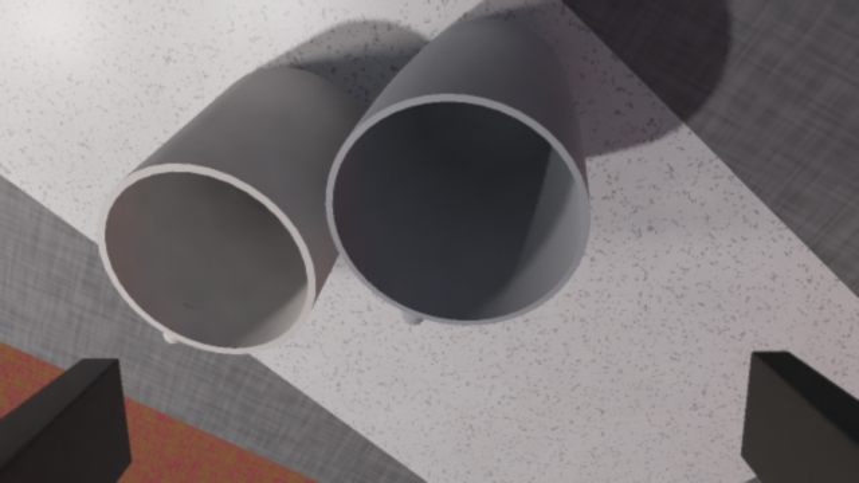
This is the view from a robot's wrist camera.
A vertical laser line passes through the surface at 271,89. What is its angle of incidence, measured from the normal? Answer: 90 deg.
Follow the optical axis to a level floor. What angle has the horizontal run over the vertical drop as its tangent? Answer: 34 deg.
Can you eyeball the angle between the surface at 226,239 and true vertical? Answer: 0 deg.
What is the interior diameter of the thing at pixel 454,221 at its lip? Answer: 0.083 m.
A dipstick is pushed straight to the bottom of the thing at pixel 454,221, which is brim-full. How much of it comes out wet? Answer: 0.109 m.
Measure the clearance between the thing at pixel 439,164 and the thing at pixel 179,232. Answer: 0.015 m.
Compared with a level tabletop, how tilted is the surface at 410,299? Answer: 88 deg.
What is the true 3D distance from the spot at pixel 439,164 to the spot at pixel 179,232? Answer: 0.124 m.
